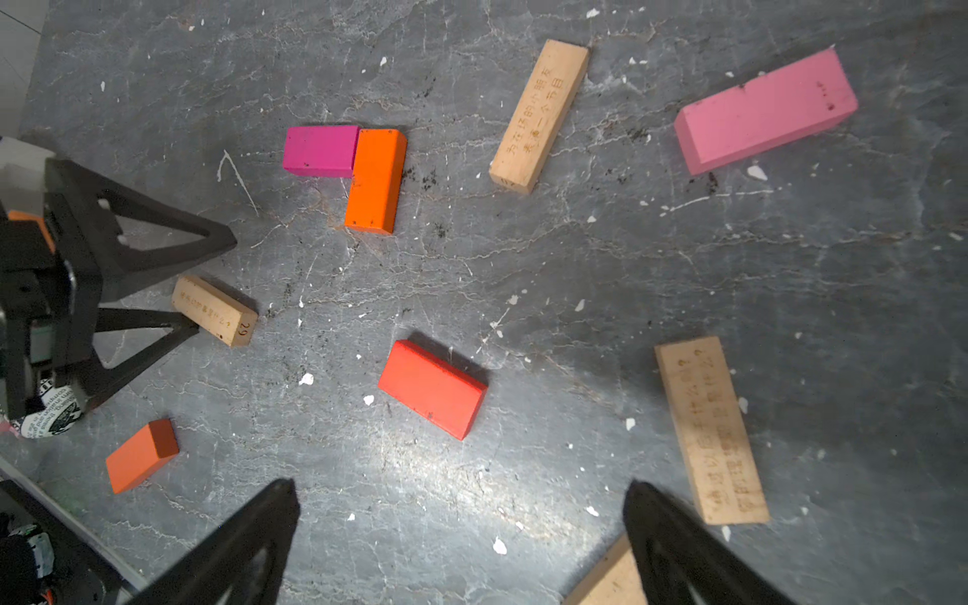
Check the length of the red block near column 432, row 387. 6.1 centimetres end to end.
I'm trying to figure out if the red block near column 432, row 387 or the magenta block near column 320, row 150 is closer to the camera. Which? Looks like the red block.
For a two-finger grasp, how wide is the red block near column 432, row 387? About 3.2 centimetres across.
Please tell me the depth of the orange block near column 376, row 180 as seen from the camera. It's about 21.6 centimetres away.
